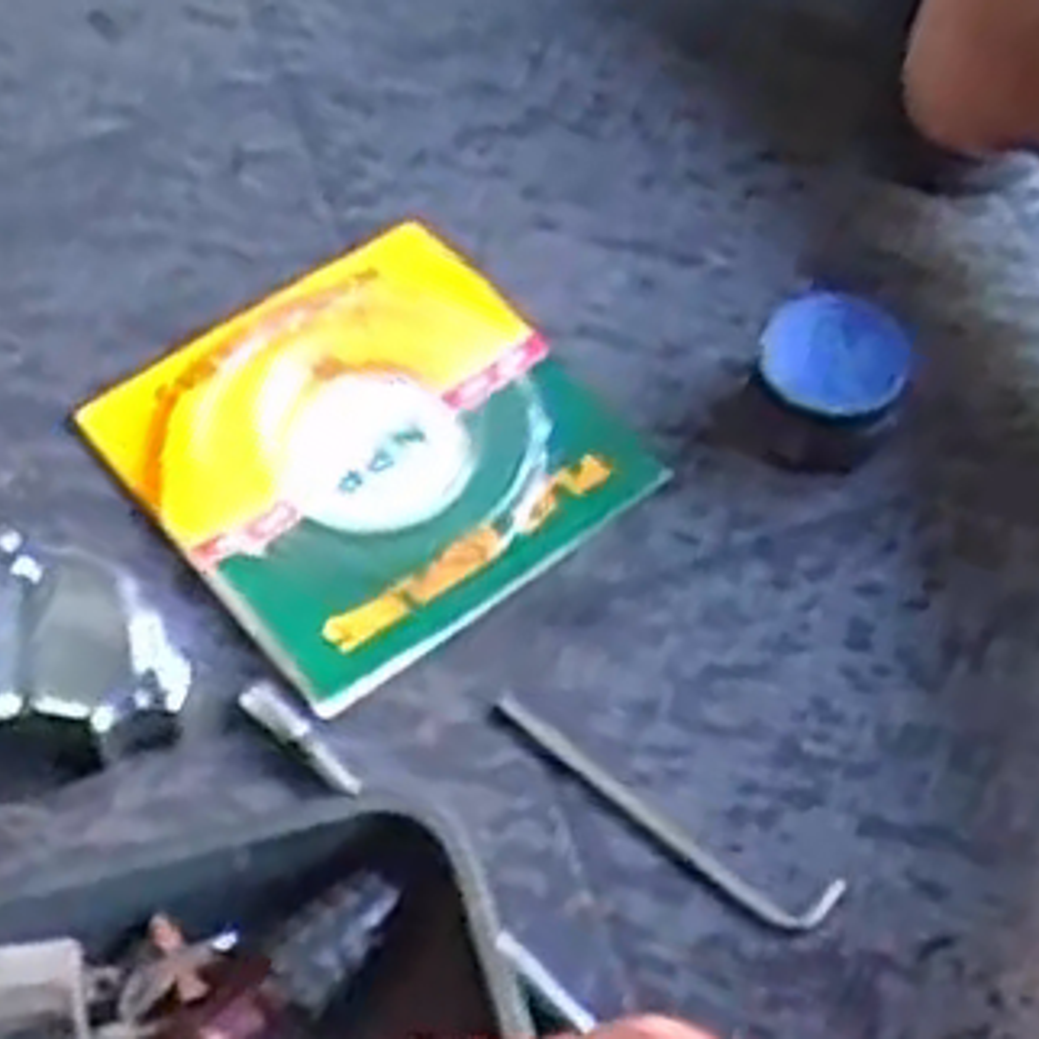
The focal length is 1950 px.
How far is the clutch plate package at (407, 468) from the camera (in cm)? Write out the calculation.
Edge pixels: (198, 574), (535, 325)
Physical span ≈ 17.7 cm
Span in pixels = √((535 - 198)² + (574 - 325)²) = 419 px
Depth = focal length × physical span / span in pixels = 1950 × 17.7 / 419 = 82.4 cm
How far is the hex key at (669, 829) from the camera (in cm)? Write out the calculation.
Edge pixels: (496, 713), (838, 901)
Physical span ≈ 14.9 cm
Span in pixels = √((838 - 496)² + (901 - 713)²) = 390 px
Depth = focal length × physical span / span in pixels = 1950 × 14.9 / 390 = 74.5 cm
